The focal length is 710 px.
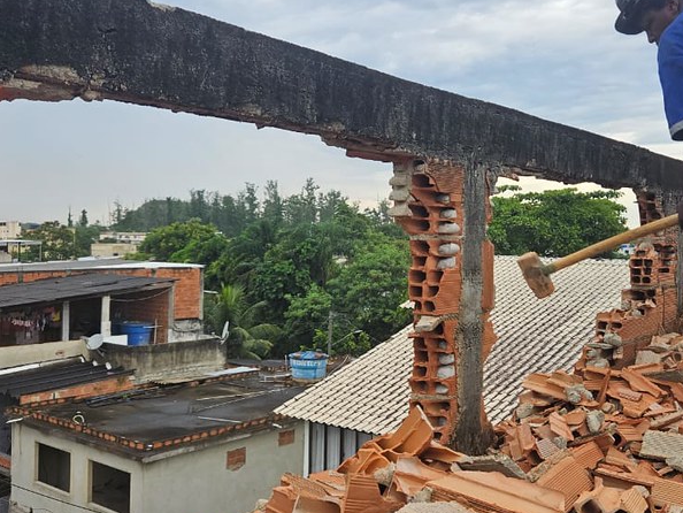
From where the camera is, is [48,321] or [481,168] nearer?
[481,168]

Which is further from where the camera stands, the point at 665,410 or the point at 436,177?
the point at 436,177

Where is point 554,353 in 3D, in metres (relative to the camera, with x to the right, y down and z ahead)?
(2.58, 1.17, 8.46)

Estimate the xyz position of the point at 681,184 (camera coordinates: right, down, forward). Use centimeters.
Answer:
(343, -72, 694)

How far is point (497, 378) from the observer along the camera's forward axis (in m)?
8.10

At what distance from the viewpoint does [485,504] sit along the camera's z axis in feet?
8.20

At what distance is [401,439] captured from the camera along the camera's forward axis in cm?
322

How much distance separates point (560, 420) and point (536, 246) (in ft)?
61.3

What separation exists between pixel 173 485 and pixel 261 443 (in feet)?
5.40

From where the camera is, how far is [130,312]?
17343mm

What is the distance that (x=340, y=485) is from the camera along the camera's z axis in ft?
9.82

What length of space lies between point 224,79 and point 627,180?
409 centimetres

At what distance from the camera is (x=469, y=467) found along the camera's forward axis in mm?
2925

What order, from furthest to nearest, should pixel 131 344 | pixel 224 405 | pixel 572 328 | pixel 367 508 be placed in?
pixel 131 344 > pixel 224 405 > pixel 572 328 > pixel 367 508

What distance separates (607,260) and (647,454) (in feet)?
37.2

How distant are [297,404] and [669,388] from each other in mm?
6320

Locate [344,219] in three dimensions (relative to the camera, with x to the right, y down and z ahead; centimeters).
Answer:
(14, -150, 2821)

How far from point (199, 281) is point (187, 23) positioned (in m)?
16.9

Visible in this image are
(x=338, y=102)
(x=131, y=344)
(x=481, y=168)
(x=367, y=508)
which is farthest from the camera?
(x=131, y=344)

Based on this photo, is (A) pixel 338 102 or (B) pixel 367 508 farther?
(A) pixel 338 102

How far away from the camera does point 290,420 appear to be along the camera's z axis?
40.0 feet

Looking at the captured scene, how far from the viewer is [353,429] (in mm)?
8516

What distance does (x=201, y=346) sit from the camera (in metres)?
16.5
